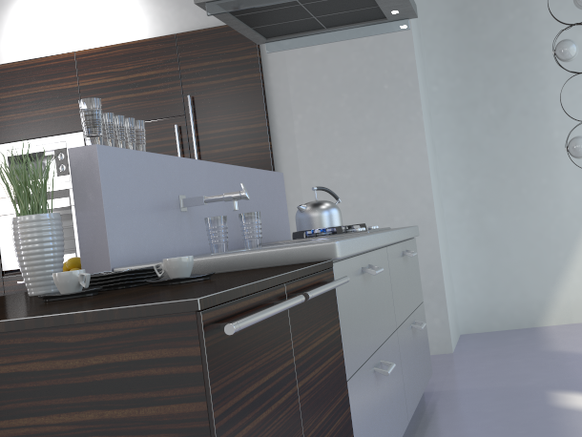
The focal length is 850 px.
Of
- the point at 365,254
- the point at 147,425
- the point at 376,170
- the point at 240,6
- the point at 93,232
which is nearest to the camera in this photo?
the point at 147,425

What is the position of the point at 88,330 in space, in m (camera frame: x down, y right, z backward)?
(0.20, -0.35, -1.51)

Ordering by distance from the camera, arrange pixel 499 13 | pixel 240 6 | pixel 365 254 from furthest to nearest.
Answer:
pixel 499 13 → pixel 240 6 → pixel 365 254

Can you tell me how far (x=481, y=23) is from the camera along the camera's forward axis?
6534 millimetres

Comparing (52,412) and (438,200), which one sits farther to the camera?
(438,200)

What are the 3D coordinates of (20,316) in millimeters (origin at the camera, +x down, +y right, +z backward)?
(180, -498, -1607)

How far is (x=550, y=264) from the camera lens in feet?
21.1

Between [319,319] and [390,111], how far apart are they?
379cm

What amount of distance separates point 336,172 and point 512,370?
1906mm

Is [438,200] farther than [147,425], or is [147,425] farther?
[438,200]

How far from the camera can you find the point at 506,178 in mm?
6503

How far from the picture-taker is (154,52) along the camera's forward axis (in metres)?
6.24

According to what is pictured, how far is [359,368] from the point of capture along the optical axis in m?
2.71

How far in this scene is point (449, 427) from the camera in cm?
375

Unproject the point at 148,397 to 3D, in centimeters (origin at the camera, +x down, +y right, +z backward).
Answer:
(31, -24, -148)

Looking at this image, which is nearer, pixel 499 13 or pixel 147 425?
pixel 147 425

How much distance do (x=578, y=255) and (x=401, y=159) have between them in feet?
5.51

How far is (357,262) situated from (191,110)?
350 centimetres

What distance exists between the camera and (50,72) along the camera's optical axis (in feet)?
21.2

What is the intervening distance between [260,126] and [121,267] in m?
3.47

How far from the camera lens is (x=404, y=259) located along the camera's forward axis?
4061 mm

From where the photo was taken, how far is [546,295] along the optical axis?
6.44 metres

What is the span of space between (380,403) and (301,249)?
2.51 ft
